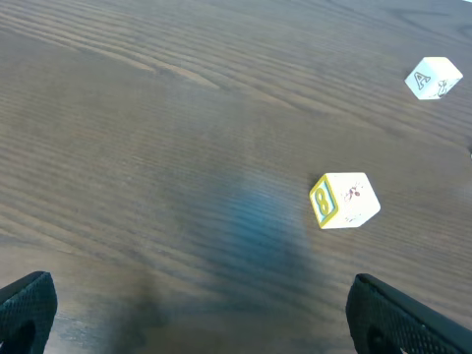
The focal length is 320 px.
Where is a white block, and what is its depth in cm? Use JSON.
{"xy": [434, 78], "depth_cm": 31.1}
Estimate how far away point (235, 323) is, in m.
0.185
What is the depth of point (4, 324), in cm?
7.3
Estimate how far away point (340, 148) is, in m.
0.275
